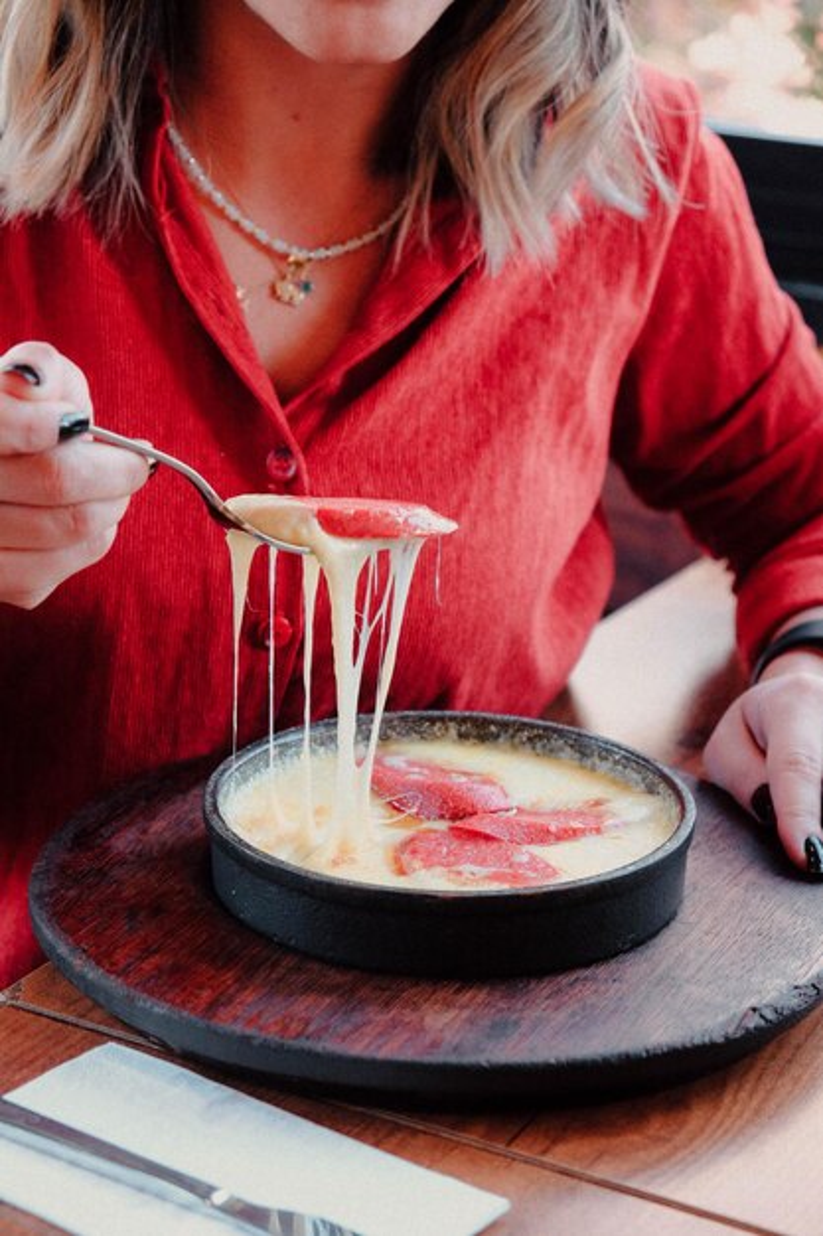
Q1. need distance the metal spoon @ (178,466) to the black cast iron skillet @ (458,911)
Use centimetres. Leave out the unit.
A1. 18.9

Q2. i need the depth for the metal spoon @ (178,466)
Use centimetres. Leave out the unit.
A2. 92.1

